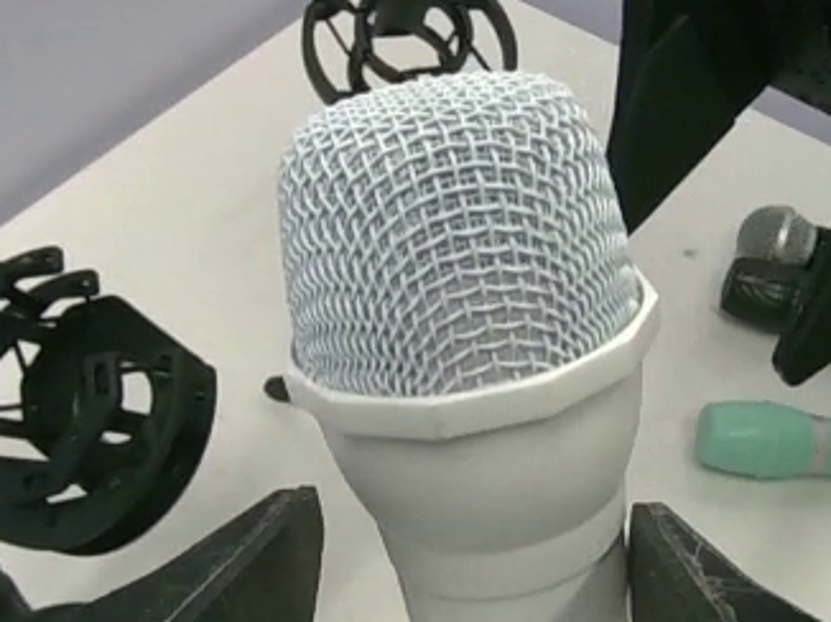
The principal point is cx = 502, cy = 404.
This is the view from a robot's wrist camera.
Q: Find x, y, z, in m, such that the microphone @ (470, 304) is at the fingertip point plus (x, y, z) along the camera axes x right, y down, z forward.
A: 0.001, -0.028, -0.034
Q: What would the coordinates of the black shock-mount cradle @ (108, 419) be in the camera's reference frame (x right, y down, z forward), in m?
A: -0.124, 0.005, 0.315
